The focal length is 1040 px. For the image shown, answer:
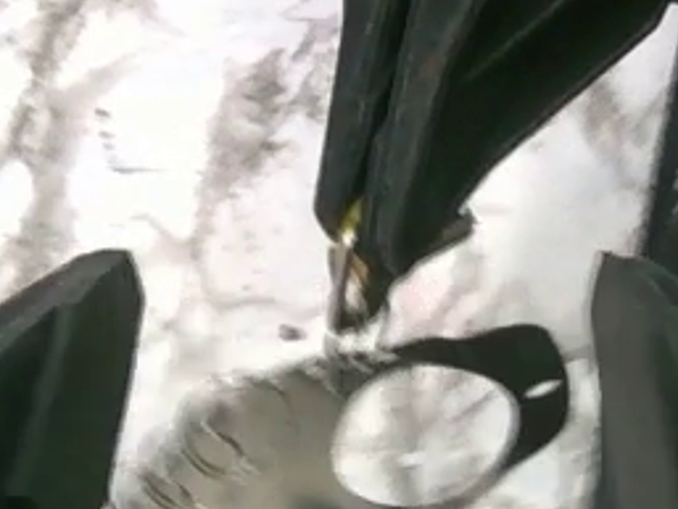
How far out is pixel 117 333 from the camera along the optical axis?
0.448 feet

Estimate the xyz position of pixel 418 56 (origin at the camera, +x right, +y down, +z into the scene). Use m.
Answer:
(0.014, -0.034, 0.176)

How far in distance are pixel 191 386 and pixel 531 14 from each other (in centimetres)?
30.1

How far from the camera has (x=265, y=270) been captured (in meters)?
0.482

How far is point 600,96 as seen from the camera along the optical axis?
0.545m

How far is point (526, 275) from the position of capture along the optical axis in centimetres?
48.5

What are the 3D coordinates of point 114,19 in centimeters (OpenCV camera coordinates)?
(-12.2, -12.8, 56.3)

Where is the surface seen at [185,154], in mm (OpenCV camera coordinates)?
(-75, -50, 516)

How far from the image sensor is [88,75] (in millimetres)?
541

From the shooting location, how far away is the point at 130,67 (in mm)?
544

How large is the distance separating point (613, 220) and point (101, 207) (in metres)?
0.247

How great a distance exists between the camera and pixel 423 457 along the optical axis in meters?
0.437

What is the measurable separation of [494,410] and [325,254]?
106 mm

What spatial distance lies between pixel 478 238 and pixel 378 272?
0.305 meters

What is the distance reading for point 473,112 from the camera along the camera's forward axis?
0.624 feet

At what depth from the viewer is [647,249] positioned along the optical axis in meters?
0.495

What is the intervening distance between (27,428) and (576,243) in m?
0.415
